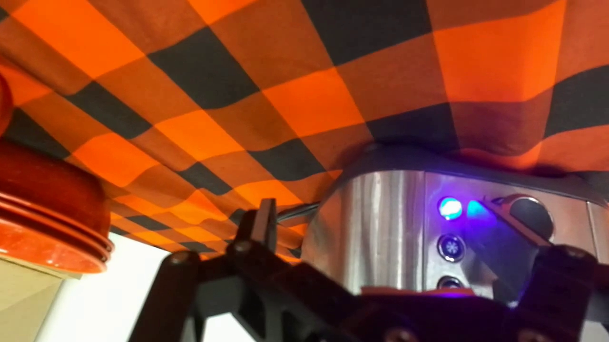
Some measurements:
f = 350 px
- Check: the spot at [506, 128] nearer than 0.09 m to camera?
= no
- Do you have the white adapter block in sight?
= no
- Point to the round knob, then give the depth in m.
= [531, 215], 0.16 m
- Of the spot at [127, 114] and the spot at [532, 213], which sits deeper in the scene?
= spot at [127, 114]
